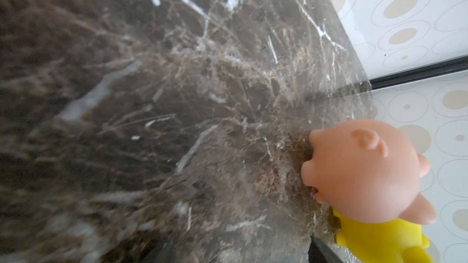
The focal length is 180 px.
If you push the peach-pink piggy bank at (x=359, y=174) sideways from its left side, as seen from the camera, does it move away from the gripper or toward the gripper?
a: away from the gripper
b: toward the gripper
Answer: a
Sliding a ruler held flat across the picture from its bottom edge upward, which of the yellow piggy bank at (x=381, y=244) or the peach-pink piggy bank at (x=359, y=174) does the ruler reach first?
a: the peach-pink piggy bank
b: the yellow piggy bank
Answer: b
From which side should air be blown at the yellow piggy bank at (x=381, y=244) to move it away from the photo's middle, right or left?
a: left
b: right
Answer: a
